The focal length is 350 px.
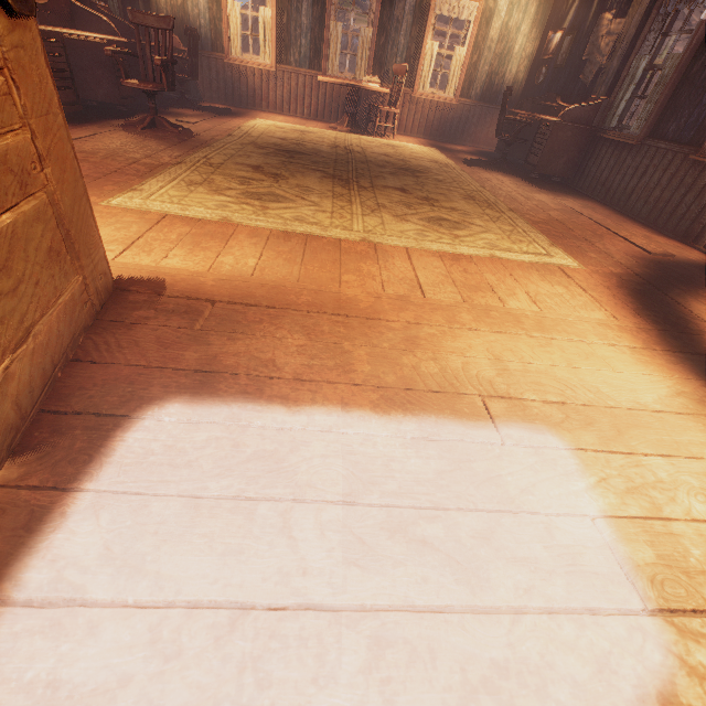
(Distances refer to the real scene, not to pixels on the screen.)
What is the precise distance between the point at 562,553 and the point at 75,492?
51.3 inches

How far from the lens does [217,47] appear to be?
7285mm

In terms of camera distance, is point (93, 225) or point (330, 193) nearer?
point (93, 225)

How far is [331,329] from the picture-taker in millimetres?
1646

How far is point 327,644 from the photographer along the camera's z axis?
2.43 feet

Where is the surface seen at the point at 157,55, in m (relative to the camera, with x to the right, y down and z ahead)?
(-2.49, -3.79, 4.50)

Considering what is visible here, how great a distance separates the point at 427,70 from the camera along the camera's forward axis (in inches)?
297

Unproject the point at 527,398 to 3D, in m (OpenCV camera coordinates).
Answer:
(0.72, 0.19, 1.46)

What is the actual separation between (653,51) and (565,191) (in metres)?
1.84

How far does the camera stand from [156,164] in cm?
335

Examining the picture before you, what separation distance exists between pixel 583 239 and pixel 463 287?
213cm

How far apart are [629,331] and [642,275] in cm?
123

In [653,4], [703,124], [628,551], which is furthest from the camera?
[653,4]

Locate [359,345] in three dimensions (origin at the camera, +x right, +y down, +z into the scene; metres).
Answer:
(0.03, -0.03, 1.58)

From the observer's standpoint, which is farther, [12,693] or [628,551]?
[628,551]

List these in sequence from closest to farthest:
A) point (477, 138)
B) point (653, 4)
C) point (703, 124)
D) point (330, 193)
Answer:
point (330, 193) → point (703, 124) → point (653, 4) → point (477, 138)

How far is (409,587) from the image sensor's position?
33.4 inches

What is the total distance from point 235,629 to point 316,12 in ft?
31.7

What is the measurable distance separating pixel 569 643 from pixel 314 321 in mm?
1370

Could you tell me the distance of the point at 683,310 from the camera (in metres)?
2.44

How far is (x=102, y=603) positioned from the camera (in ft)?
2.43

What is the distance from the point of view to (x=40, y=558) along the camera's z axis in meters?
0.79

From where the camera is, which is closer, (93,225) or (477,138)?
(93,225)
